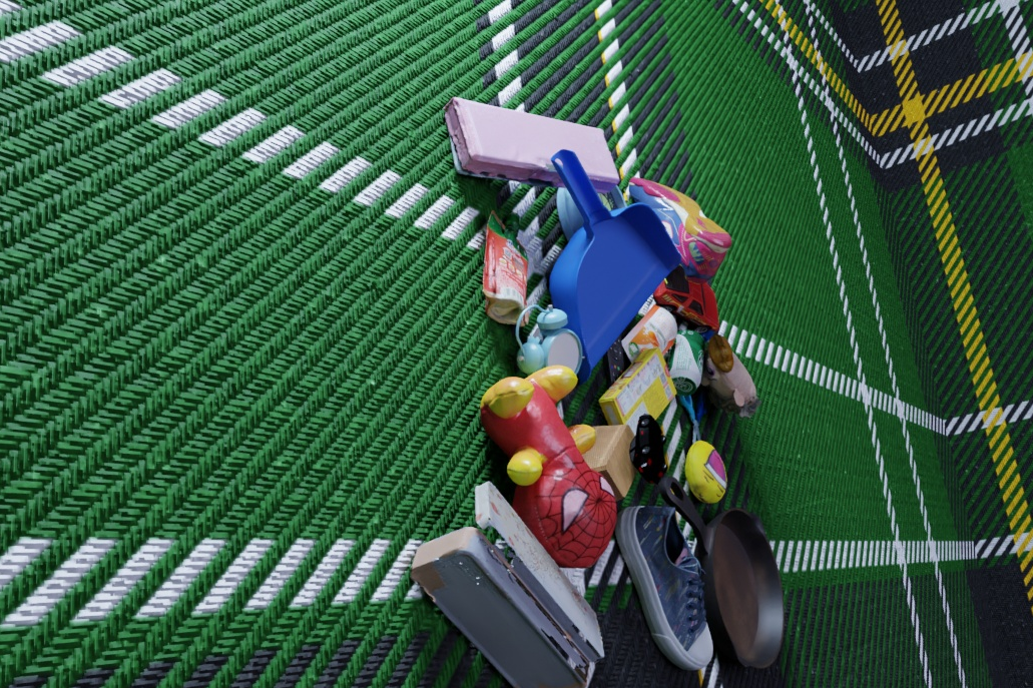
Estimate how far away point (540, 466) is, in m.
0.928
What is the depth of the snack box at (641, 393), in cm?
123.3
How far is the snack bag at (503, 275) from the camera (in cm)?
107.6
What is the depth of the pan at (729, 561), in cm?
130.5
